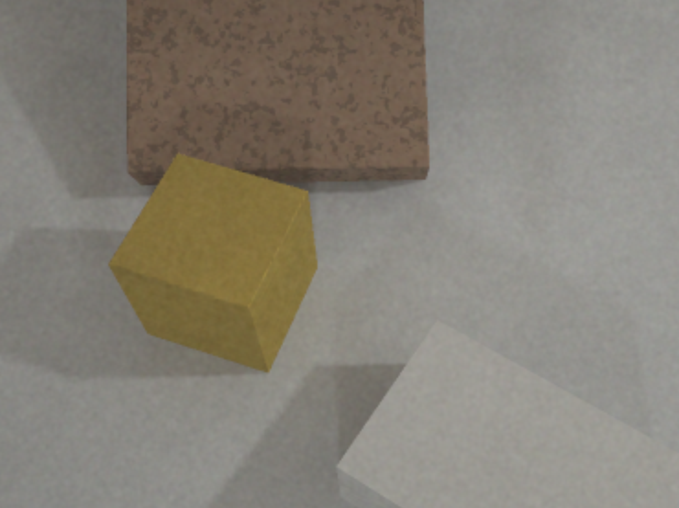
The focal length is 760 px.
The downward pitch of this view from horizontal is 56°.
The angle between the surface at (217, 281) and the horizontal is 0°.
